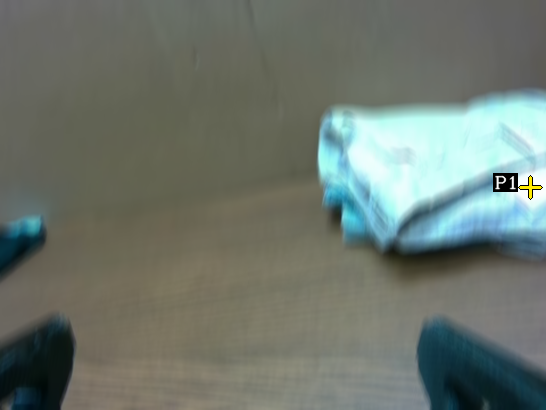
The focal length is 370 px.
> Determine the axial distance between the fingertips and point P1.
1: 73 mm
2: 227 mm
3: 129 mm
2: 227 mm
